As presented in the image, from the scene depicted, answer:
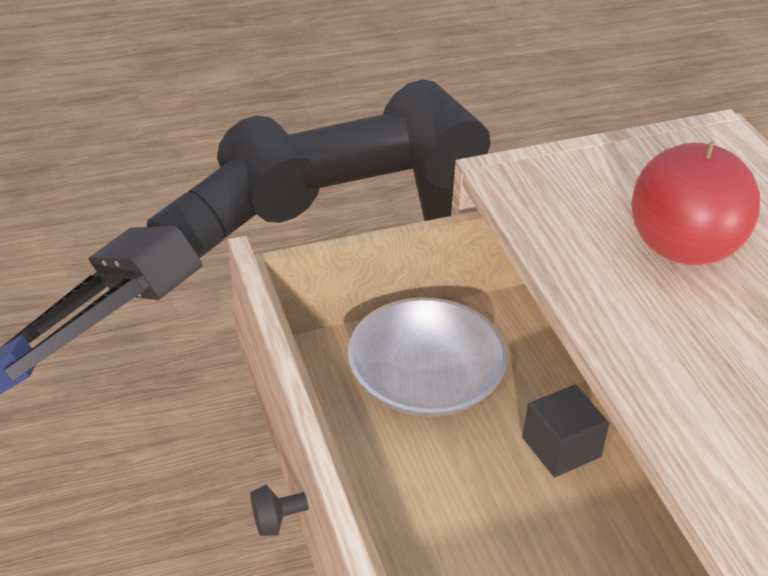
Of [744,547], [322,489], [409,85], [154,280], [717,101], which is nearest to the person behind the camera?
[744,547]

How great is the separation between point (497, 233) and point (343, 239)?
3.97 inches

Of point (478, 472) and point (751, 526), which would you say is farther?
point (478, 472)

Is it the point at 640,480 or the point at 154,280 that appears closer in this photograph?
the point at 640,480

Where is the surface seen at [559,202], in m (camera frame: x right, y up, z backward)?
(0.111, 0.054, -0.700)

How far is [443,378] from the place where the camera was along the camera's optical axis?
717 mm

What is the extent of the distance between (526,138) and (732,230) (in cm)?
106.8

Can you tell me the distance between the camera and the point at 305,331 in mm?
751

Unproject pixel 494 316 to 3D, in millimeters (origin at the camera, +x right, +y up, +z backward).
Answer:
(77, -20, -767)

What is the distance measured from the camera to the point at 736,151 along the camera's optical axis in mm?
746

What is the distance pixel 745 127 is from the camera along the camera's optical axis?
0.768 m

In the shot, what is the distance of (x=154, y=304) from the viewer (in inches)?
54.46

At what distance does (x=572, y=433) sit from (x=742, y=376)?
10.4cm

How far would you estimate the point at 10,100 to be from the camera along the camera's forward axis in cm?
170.9

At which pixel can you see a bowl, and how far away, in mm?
(427, 356), 731 mm

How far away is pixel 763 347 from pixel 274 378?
272 millimetres

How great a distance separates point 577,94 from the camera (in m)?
1.762

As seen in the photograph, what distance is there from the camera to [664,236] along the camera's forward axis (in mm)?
628
